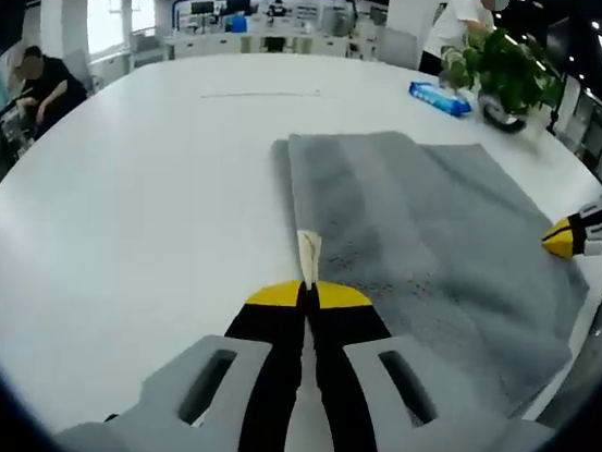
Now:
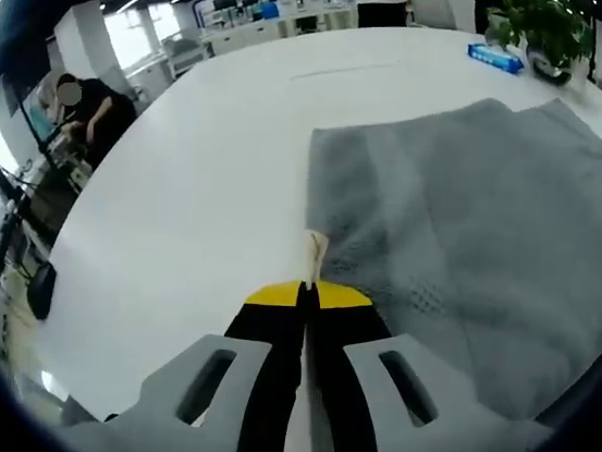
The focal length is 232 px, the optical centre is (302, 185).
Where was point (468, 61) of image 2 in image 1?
[409, 99]
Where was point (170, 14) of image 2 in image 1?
[150, 7]
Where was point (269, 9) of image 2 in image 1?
[238, 23]
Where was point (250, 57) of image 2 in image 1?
[187, 68]
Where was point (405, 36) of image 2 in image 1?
[349, 67]
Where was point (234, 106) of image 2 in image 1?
[136, 119]
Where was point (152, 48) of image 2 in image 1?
[124, 38]
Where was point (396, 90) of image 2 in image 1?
[292, 122]
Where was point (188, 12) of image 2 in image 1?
[168, 9]
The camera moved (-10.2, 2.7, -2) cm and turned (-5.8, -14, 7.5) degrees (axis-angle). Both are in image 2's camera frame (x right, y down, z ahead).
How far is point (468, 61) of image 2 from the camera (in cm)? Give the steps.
Same point in image 1: (409, 99)
Lens distortion: too large to triangulate
Estimated depth ~ 42.0 cm
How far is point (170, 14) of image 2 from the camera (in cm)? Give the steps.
Same point in image 1: (150, 7)
Lens distortion: too large to triangulate
Estimated depth ~ 380.4 cm
